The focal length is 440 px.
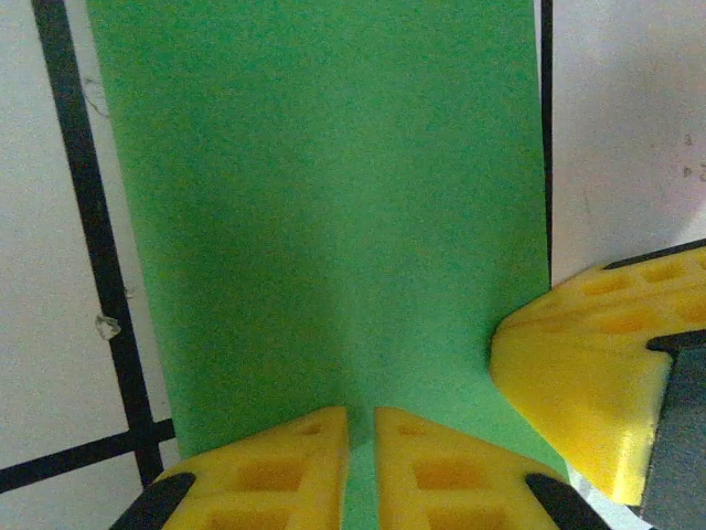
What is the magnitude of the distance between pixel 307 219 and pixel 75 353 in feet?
0.144

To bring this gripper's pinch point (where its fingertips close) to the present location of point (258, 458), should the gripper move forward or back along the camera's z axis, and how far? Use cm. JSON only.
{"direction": "back", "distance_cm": 2.4}

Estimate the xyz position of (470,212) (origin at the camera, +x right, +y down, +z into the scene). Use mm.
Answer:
(27, -13, 100)

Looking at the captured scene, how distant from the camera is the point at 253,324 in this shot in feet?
0.256

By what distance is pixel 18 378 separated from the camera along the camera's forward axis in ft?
0.217

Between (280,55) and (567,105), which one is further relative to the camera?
(567,105)

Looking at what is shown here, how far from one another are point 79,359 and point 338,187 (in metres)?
0.053

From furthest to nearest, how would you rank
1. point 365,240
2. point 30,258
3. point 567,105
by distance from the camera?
1. point 567,105
2. point 365,240
3. point 30,258

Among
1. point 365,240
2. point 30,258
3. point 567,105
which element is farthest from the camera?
point 567,105

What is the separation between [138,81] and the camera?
0.064 m

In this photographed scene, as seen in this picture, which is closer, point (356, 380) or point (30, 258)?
point (30, 258)

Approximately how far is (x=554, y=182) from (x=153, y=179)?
3.68 inches

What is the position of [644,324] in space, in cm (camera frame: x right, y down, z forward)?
(5.8, 1.1, 8.6)

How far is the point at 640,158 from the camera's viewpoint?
125 millimetres

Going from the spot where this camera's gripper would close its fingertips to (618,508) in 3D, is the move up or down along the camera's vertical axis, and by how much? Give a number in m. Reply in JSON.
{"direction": "down", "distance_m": 0.049}

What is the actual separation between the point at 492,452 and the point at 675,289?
0.055m

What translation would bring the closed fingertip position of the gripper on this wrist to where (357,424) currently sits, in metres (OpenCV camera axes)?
(0.000, 0.000, 0.000)

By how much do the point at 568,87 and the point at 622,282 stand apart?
0.163ft

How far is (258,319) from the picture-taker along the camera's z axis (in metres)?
0.078

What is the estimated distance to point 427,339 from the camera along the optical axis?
3.91 inches

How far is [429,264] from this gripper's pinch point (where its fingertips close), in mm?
38

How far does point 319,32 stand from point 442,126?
0.105ft

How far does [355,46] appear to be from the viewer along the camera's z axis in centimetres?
8.0

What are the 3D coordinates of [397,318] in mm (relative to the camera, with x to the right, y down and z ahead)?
(10, 11, 94)

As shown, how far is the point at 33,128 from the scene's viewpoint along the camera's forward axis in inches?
2.45

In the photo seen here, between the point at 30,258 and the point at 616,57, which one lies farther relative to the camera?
the point at 616,57

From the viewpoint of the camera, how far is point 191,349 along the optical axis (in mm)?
74
